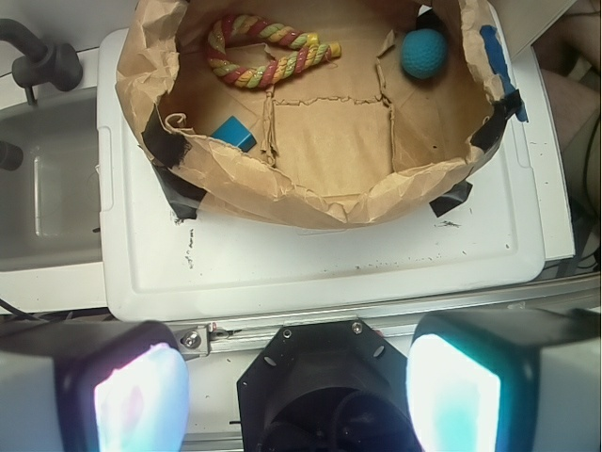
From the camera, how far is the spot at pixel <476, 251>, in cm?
27.7 cm
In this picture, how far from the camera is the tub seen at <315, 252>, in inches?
11.1 in
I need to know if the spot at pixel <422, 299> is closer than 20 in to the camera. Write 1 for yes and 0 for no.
1
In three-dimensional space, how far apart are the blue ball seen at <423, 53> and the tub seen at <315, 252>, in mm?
198 mm
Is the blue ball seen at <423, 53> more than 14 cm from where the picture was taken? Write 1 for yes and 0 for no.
1
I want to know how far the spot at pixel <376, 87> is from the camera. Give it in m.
0.289 m
